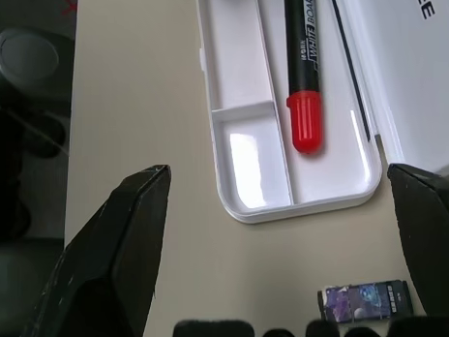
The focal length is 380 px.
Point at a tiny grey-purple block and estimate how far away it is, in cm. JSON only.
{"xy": [365, 300], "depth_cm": 17.7}
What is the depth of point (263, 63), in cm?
22.6
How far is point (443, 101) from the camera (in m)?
0.153
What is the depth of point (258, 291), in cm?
18.9
